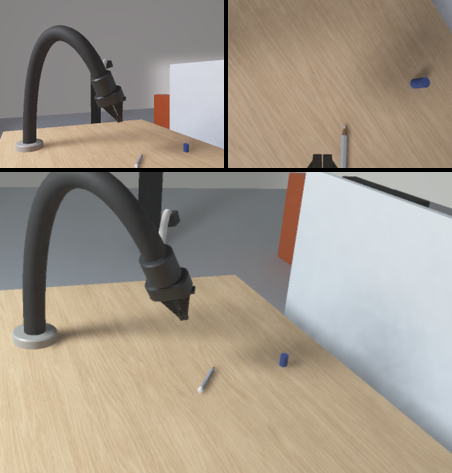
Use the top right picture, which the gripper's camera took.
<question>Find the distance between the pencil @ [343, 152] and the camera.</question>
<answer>27.3 cm</answer>
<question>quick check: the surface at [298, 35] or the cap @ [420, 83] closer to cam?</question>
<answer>The surface at [298, 35]</answer>
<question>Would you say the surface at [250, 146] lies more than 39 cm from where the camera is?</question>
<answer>Nope</answer>
